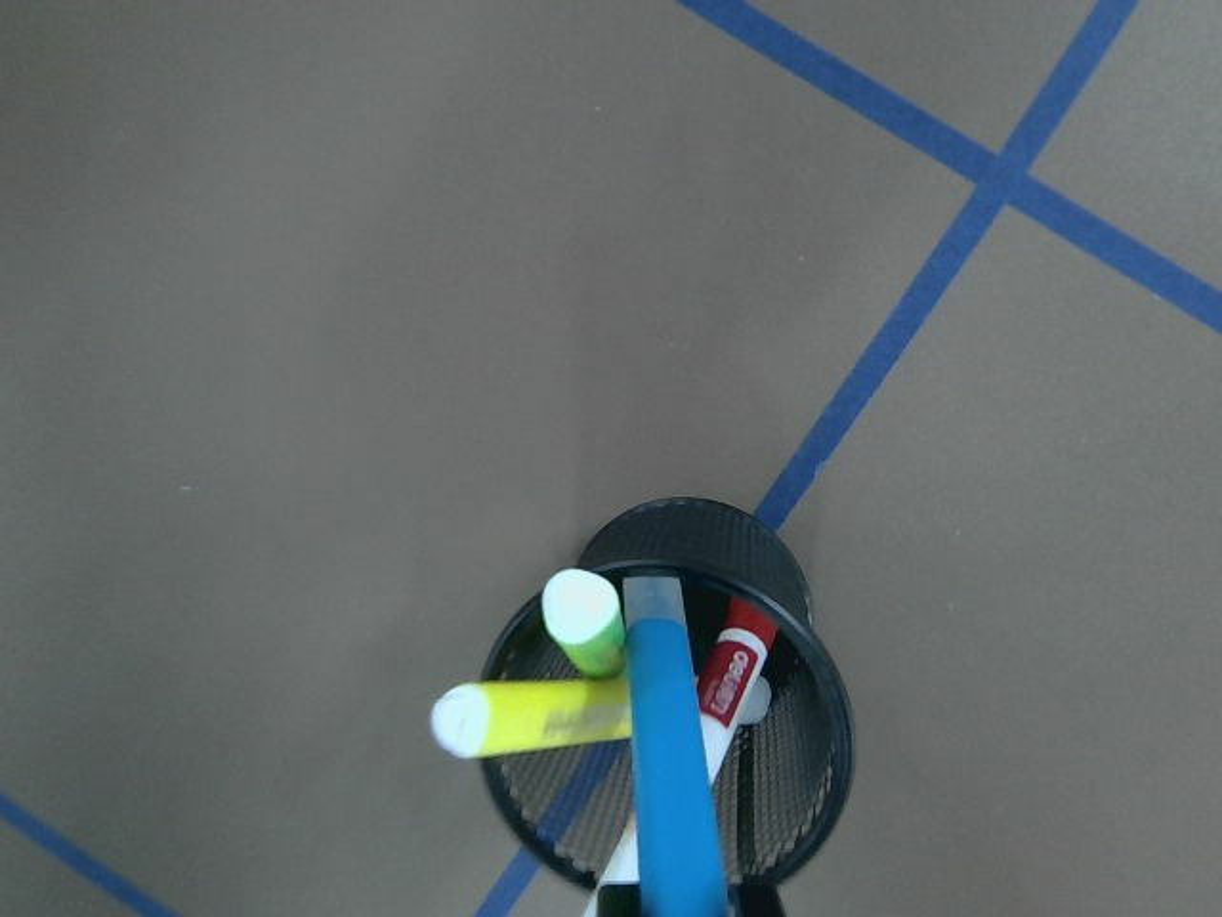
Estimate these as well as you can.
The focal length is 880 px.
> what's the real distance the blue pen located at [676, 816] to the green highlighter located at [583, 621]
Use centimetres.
approximately 4.7cm
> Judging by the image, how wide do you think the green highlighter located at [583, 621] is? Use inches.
approximately 0.7in
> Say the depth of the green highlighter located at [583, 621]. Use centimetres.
approximately 19.1cm
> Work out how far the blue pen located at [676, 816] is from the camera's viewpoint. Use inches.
approximately 6.2in
